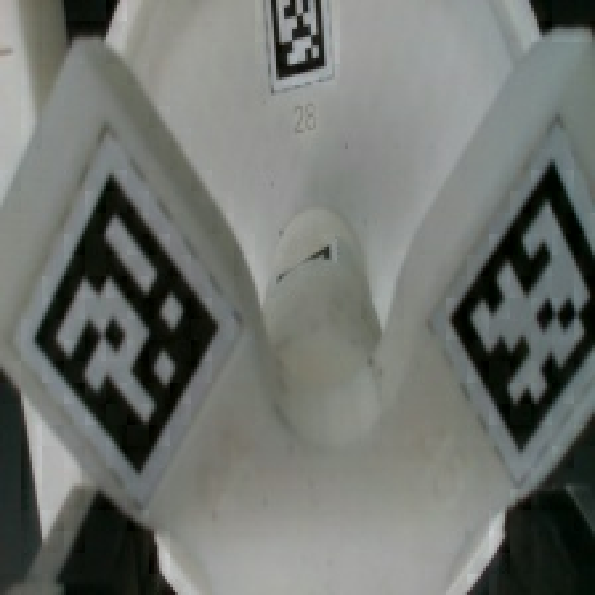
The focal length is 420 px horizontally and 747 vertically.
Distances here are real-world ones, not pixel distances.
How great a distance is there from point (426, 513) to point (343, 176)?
115 mm

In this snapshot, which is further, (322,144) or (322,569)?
(322,144)

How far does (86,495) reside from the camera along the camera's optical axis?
0.07 metres

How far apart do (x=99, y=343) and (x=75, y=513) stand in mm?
20

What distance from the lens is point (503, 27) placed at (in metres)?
0.16

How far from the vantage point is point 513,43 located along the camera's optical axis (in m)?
0.16

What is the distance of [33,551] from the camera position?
8.30 inches

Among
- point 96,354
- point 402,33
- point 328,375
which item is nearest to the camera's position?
point 96,354

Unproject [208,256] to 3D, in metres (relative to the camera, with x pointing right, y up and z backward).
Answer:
(-0.014, 0.003, -0.062)

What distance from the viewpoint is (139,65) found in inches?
6.64

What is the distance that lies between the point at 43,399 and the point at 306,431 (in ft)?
0.13

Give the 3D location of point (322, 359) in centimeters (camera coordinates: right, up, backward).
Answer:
(0.4, -0.8, -8.7)

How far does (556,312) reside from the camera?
66 millimetres

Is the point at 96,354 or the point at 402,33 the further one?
the point at 402,33

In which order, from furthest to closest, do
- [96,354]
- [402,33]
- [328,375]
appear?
[402,33] → [328,375] → [96,354]

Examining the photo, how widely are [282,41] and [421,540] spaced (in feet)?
0.42

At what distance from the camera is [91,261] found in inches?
2.39

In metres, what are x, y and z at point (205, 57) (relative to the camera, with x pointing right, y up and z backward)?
(-0.039, 0.054, -0.170)

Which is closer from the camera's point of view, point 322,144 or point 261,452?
point 261,452

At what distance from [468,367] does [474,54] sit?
12.3 cm

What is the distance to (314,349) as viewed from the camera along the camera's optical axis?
88 millimetres

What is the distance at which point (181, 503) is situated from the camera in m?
0.07

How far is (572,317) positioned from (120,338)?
0.228 ft
